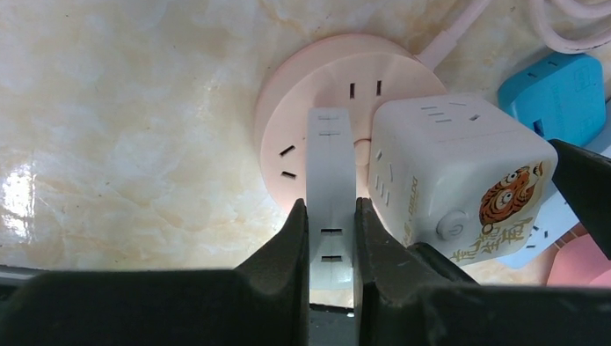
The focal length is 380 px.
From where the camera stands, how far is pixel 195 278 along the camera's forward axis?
0.038m

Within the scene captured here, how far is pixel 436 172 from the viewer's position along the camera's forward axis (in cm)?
12.7

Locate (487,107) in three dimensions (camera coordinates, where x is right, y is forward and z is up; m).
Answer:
(0.078, 0.156, 0.028)

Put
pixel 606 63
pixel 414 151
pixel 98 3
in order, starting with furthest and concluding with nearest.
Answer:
1. pixel 606 63
2. pixel 98 3
3. pixel 414 151

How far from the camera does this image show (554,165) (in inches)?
5.27

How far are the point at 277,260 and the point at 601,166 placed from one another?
0.141 metres

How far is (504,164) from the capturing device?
129mm

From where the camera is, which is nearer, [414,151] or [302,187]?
[414,151]

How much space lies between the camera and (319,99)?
0.551ft

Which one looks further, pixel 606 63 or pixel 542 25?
pixel 606 63

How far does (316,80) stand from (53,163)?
143 mm

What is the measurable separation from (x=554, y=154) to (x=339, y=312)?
22.7 cm

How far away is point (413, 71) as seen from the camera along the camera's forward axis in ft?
0.539

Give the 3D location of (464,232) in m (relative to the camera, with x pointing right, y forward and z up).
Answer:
(0.061, 0.142, -0.023)

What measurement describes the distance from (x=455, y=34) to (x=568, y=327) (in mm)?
187

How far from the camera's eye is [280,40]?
18.0cm

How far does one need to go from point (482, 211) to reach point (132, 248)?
0.669 feet

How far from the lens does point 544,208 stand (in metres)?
0.237

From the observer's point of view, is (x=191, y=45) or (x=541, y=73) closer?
(x=191, y=45)

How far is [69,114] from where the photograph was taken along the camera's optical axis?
0.618 feet

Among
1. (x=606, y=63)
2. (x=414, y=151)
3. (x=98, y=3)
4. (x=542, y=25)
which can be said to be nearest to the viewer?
(x=414, y=151)

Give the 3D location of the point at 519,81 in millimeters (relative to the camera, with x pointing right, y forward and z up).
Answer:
(121, 203, 52)

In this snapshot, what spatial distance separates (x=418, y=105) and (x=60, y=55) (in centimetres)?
15.8
